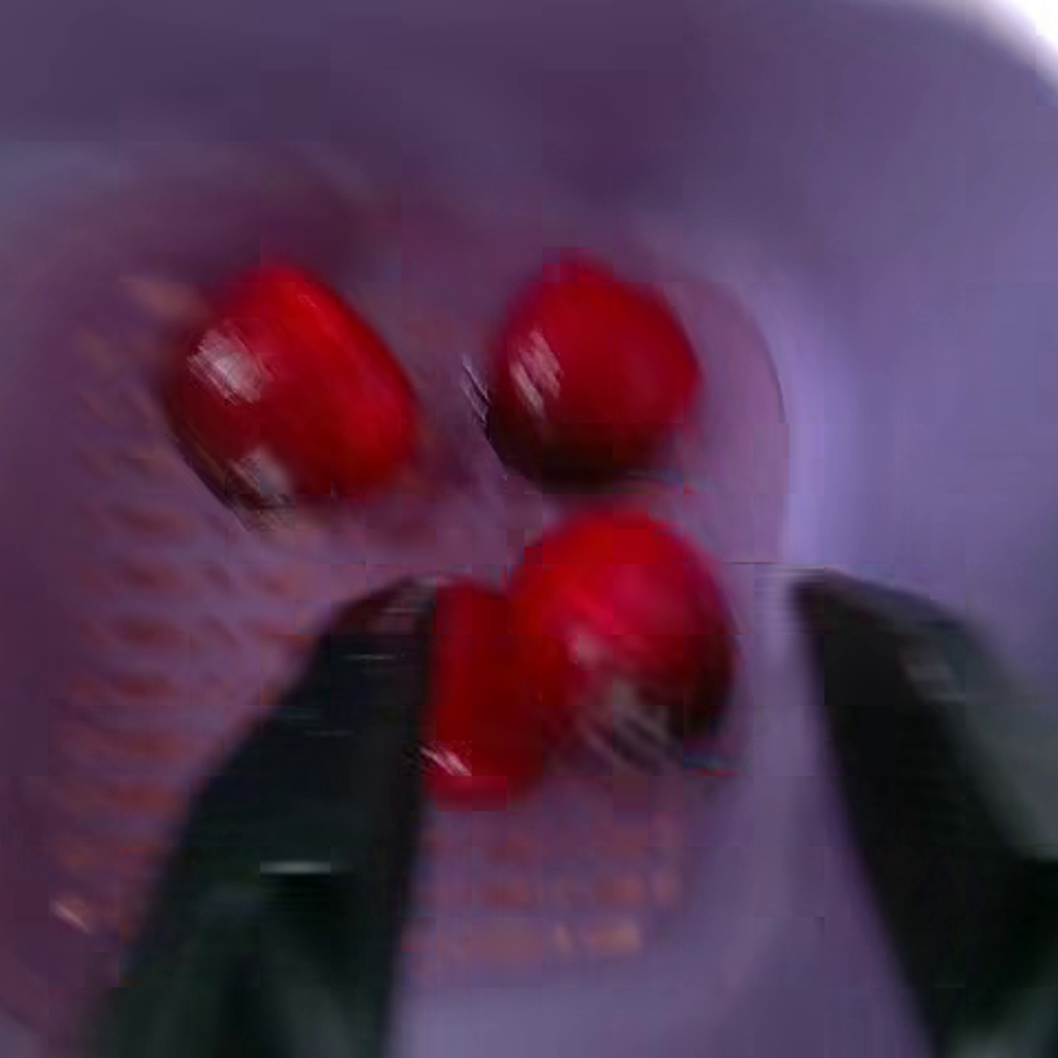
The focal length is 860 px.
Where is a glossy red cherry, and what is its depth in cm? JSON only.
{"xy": [289, 402], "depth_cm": 10.5}
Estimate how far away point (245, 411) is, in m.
0.105
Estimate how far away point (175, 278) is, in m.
0.115
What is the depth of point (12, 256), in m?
0.108
